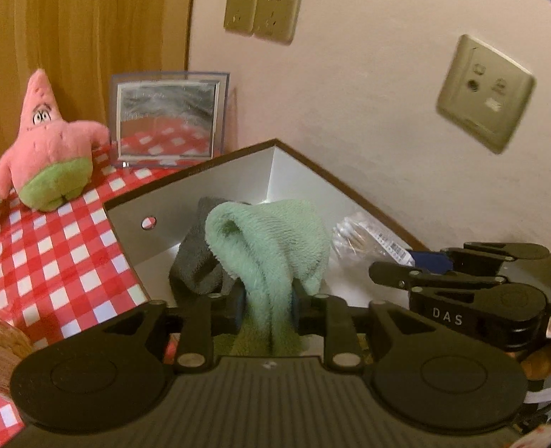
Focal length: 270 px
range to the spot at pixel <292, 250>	14.2 cm
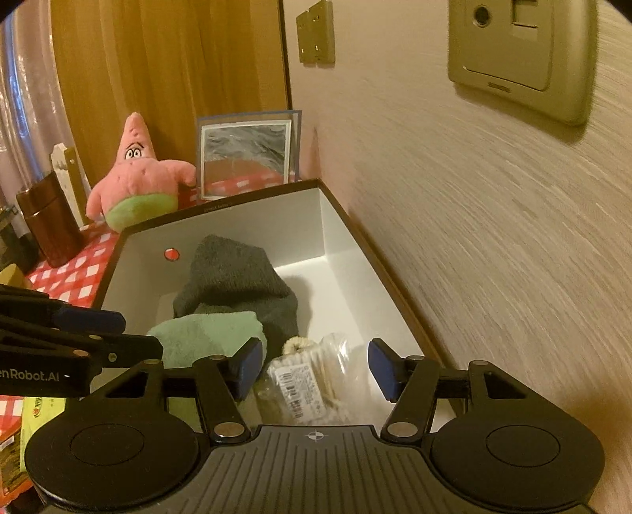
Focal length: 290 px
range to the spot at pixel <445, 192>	16.8 cm
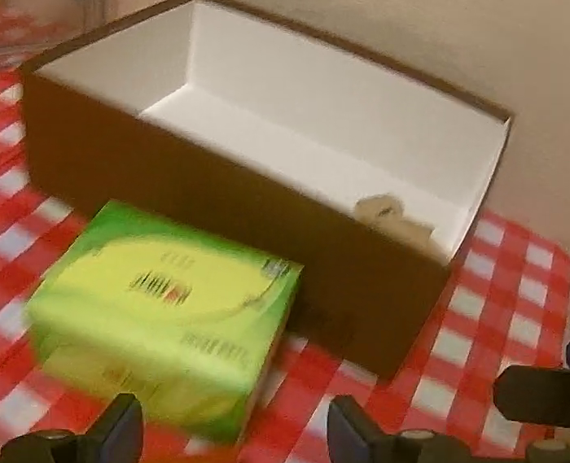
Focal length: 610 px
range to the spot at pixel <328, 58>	56.4 cm
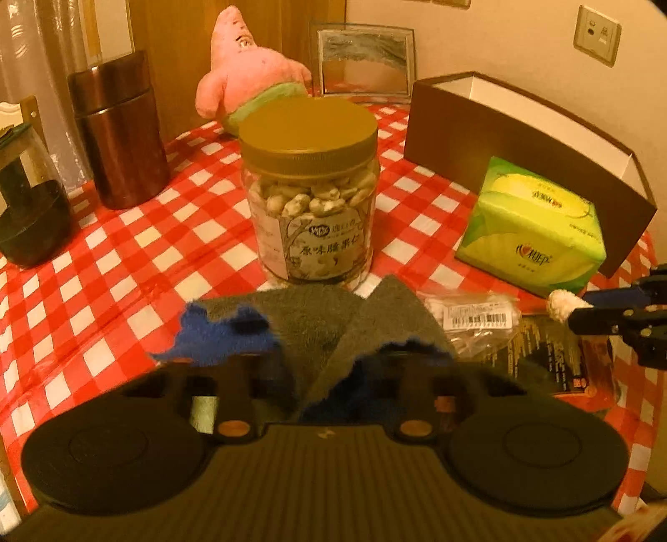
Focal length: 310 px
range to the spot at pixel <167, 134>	46.1 cm
